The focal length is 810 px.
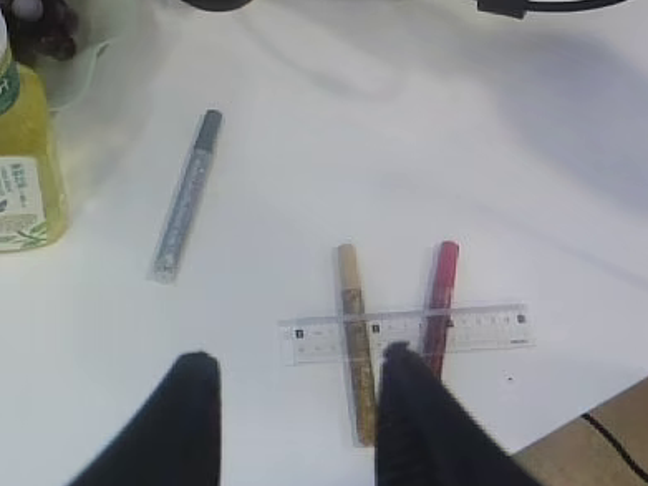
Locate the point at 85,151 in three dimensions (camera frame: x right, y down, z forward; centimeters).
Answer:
(-16.2, -6.2, 54.5)

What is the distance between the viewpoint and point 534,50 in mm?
656

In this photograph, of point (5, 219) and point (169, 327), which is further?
point (169, 327)

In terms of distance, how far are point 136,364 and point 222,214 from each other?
11.4 cm

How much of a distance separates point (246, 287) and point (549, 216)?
0.750 feet

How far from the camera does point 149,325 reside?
0.51 metres

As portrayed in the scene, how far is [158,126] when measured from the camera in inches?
22.17

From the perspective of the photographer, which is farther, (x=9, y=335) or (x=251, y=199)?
(x=251, y=199)

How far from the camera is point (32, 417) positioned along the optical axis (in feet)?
1.56

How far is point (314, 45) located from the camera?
617mm

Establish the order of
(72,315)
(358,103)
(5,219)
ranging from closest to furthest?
1. (5,219)
2. (72,315)
3. (358,103)

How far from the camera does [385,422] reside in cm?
11.1

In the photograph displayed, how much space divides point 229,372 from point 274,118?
188mm

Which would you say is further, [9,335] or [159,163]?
[159,163]

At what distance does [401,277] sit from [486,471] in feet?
1.54

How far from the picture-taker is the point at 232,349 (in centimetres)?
51.5

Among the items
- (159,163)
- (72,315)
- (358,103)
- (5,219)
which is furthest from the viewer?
(358,103)

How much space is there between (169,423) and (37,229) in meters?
0.42

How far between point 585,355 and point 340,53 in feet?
0.91

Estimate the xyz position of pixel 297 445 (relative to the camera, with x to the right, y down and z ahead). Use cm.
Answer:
(-1.6, 12.2, 50.1)

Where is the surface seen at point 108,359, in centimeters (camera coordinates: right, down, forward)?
(-13.1, 7.1, 49.7)

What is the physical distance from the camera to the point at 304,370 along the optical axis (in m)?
0.52

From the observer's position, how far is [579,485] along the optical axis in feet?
4.21
